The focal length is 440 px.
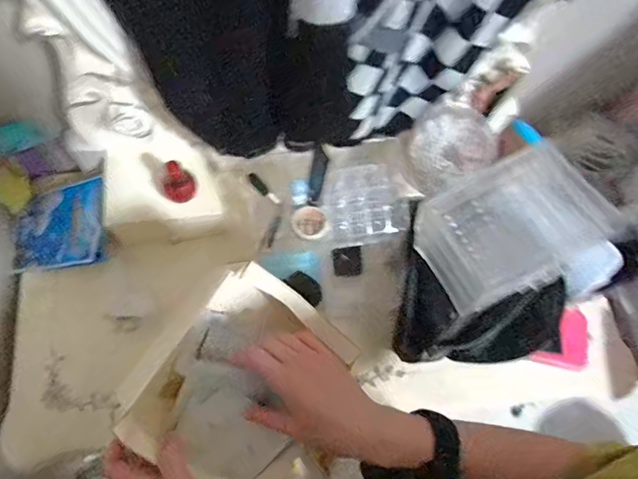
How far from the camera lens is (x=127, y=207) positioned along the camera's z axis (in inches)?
25.83

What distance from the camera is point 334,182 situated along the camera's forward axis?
0.636m

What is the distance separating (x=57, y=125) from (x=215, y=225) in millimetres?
300

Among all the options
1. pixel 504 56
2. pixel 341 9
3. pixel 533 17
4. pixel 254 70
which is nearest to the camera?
pixel 341 9

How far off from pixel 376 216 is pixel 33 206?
1.807 feet

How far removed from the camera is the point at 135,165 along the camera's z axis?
26.00 inches

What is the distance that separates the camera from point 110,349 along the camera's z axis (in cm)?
64.4

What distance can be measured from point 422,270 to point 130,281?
0.439 meters

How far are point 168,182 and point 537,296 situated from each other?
0.524 m

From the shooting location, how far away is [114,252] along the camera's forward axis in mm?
654

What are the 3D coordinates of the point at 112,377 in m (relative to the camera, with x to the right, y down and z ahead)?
(-0.312, 0.207, 0.638)

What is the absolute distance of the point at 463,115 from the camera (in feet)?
2.174

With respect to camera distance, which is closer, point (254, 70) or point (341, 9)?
point (341, 9)

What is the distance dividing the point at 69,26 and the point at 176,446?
0.434m

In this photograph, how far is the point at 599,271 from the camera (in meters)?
0.674

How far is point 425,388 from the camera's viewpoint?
2.265 feet

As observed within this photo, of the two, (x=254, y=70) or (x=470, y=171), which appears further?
(x=470, y=171)

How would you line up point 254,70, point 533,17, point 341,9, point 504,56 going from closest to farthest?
point 341,9 < point 254,70 < point 533,17 < point 504,56

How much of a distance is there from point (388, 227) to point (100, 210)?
429mm

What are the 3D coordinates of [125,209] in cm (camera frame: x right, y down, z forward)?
(-29.6, -4.5, 65.5)

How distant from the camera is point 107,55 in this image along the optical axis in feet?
1.606

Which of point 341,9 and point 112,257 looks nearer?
point 341,9

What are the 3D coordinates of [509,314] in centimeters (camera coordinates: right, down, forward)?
(25.5, 10.2, 62.6)
